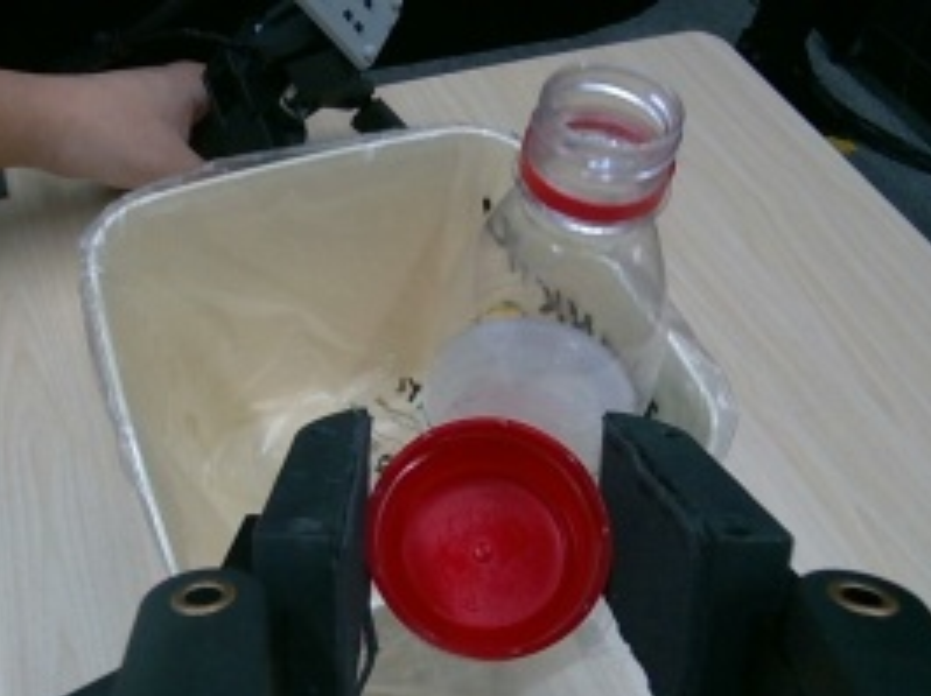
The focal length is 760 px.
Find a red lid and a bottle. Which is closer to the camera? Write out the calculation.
Red lid: pixel (488, 526), depth ≈ 9.5 cm
Bottle: pixel (551, 358), depth ≈ 18.4 cm
Compare the depths: 9.5 < 18.4
Closer: red lid
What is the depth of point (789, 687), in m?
0.071
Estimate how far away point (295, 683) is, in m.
0.076
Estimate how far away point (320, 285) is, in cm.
31.0
